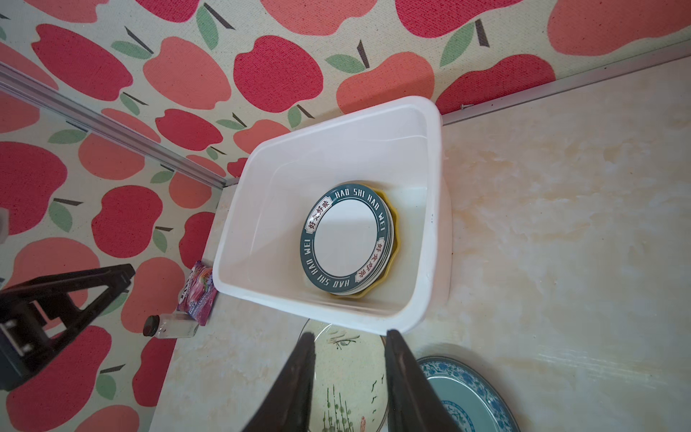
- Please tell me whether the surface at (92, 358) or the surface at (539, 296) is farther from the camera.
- The surface at (92, 358)
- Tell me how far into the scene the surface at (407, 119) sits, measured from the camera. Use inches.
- 11.5 inches
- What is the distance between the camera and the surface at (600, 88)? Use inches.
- 13.1 inches
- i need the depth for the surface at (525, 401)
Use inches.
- 10.6 inches
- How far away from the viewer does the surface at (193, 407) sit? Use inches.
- 21.3 inches
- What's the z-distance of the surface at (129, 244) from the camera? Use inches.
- 25.9 inches
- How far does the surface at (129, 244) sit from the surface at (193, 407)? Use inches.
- 16.7 inches
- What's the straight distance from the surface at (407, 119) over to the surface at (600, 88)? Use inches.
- 11.3 inches
